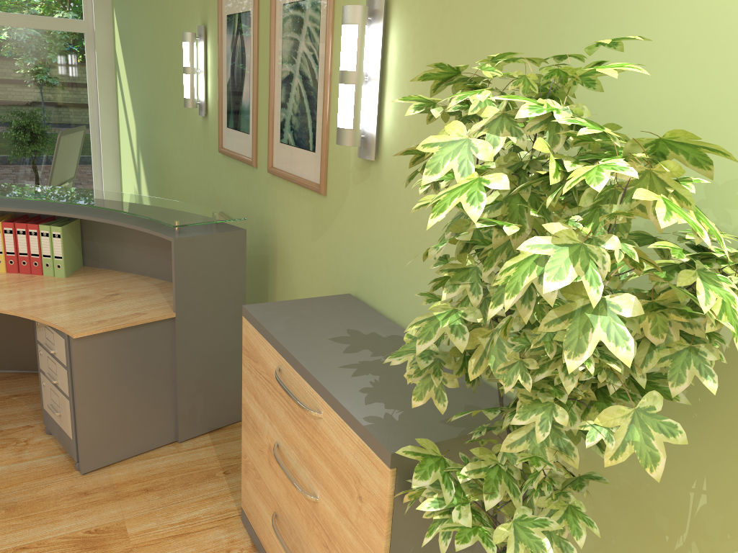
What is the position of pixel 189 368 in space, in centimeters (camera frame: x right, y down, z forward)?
(-90, 46, 318)

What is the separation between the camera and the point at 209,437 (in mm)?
3333

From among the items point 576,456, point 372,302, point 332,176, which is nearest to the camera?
point 576,456

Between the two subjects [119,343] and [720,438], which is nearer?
[720,438]

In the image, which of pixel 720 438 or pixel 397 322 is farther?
pixel 397 322

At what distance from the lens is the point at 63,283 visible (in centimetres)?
337

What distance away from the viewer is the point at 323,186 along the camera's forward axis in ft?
9.20

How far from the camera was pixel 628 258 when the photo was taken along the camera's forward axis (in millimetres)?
1006

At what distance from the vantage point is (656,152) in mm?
937

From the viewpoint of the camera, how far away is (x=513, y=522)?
1159 mm

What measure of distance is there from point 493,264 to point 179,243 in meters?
2.13

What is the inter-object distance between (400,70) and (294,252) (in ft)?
4.10

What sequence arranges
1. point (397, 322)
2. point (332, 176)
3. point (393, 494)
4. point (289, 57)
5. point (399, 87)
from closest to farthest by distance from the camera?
point (393, 494) → point (399, 87) → point (397, 322) → point (332, 176) → point (289, 57)

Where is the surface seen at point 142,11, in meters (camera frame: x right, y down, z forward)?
(-2.12, -2.48, 5.99)

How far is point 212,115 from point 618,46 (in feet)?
11.8

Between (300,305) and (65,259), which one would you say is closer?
(300,305)

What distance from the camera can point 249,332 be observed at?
2.40m

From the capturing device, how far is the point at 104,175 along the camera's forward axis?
26.3ft

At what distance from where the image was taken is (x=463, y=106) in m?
1.41

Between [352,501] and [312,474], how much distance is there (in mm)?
266

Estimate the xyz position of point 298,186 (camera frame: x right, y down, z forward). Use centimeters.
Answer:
(-34, -43, 309)

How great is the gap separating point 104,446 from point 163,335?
58cm

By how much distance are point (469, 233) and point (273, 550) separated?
1.72m
